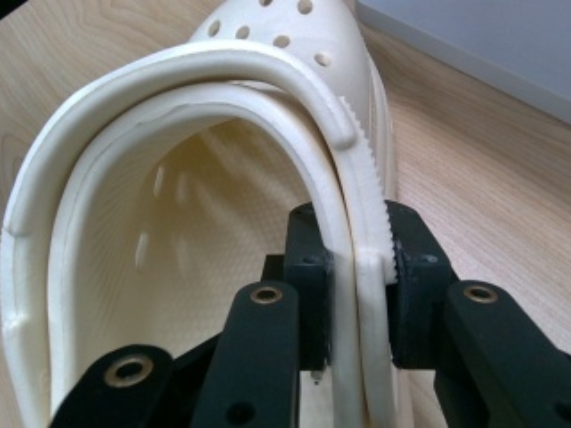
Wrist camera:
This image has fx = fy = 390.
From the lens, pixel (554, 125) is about 16.0 cm away.
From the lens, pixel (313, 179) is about 8.0 cm away.
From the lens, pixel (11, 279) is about 9.5 cm away.
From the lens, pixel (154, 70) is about 8.4 cm away.
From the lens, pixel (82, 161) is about 9.5 cm away.
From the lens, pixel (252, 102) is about 8.5 cm away.
